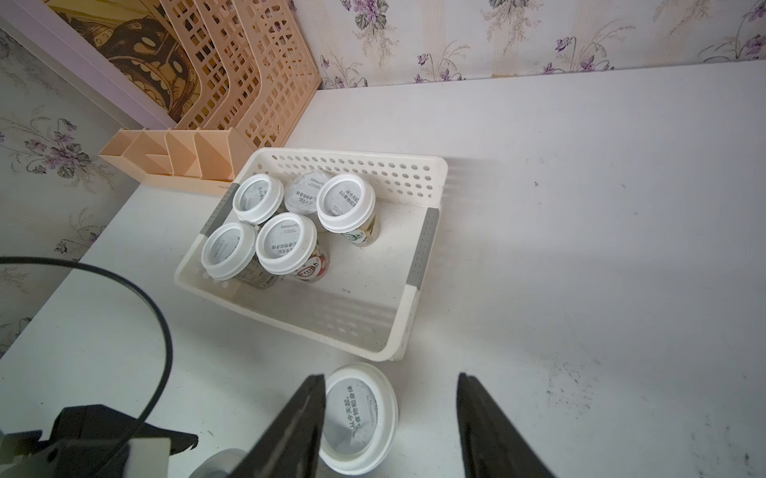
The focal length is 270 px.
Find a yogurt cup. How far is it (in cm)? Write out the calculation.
Pixel: (347, 214)
Edge pixels: (318, 216), (374, 207)
Apparent size = √((374 - 318)² + (216 - 207)²) = 57 px
Actual size ≈ 6.6 cm
Distance = focal length × actual size / apparent size = 270 × 6.6 / 57 = 31.3 cm
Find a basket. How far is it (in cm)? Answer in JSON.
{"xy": [352, 311], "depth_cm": 33.0}
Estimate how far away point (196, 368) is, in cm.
35.3
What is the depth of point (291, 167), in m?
0.42
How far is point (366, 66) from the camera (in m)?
0.56
